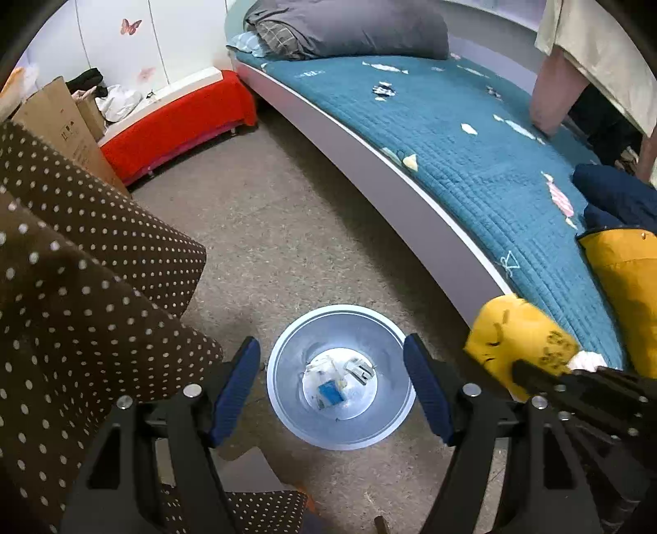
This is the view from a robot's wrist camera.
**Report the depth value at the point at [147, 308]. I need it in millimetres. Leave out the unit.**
110

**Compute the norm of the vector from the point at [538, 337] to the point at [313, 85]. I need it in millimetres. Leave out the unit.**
720

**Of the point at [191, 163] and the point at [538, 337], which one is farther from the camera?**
point at [191, 163]

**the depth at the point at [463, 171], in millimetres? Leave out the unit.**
347

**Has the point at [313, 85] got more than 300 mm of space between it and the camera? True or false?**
true

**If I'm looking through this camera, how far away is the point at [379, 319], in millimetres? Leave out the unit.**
413

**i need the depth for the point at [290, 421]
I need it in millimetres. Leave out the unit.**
345

